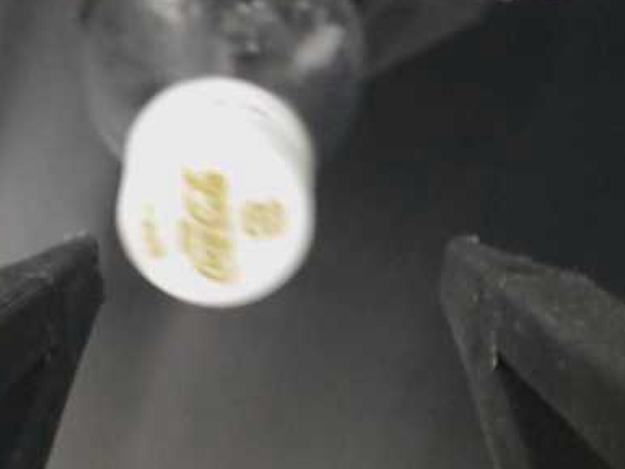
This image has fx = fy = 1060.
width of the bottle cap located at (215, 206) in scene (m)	0.031
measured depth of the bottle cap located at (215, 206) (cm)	16.8
